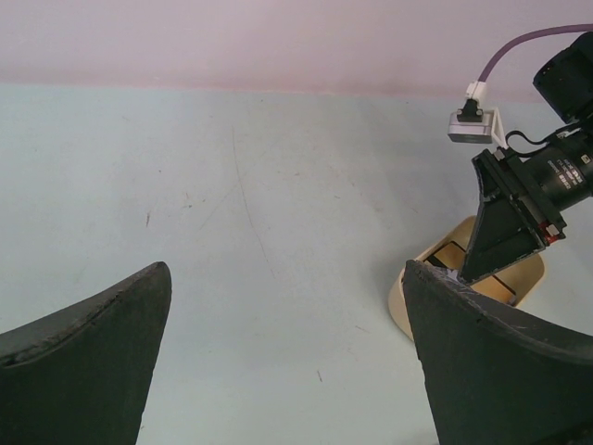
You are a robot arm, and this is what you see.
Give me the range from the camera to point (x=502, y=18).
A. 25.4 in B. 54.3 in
A
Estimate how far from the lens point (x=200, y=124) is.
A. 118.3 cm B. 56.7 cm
B
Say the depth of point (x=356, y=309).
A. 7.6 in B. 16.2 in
B
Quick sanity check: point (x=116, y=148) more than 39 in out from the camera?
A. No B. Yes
A
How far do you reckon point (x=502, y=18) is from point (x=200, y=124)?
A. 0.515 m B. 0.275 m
A
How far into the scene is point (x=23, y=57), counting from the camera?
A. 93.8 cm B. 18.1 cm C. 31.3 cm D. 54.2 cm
D
